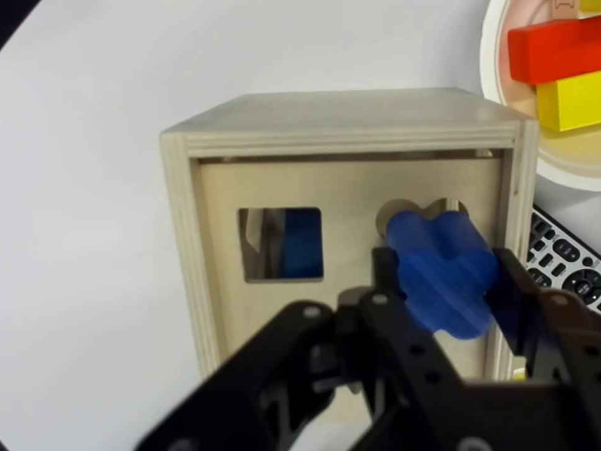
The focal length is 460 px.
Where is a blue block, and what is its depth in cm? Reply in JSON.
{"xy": [443, 282], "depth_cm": 15.7}
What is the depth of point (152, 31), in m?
0.283
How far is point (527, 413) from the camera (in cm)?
8.8
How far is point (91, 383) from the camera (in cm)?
38.0
